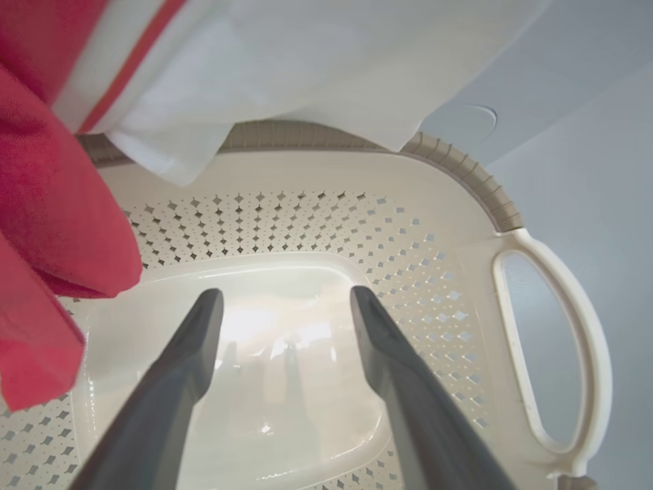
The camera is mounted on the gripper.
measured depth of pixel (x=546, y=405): 310 mm.
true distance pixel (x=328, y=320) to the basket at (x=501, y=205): 159 mm.
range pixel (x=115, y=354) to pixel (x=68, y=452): 67 mm.
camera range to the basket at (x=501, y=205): 152 mm.
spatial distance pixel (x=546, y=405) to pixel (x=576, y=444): 217 mm.
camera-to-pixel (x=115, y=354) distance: 218 mm.
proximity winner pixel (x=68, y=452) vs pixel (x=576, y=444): Pixel (x=576, y=444).
